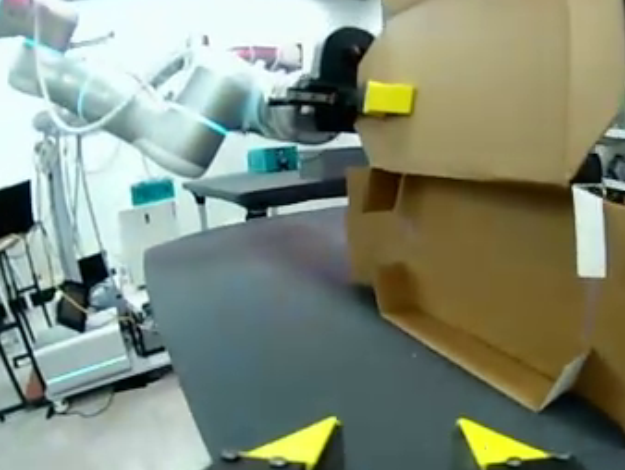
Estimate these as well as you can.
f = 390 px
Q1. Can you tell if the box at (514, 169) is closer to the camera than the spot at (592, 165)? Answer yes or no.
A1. yes

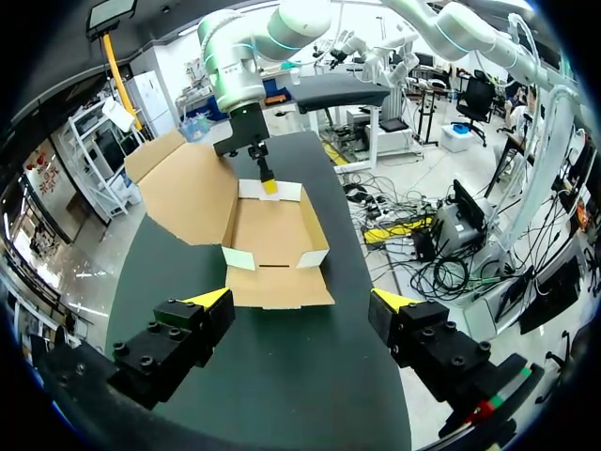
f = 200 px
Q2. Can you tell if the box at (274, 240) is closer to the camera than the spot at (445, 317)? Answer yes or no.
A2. no

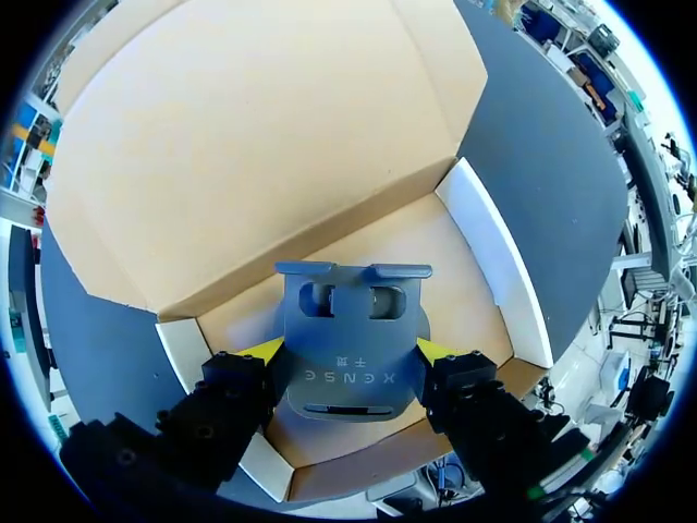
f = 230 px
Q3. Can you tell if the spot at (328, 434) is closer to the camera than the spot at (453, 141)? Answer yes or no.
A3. no

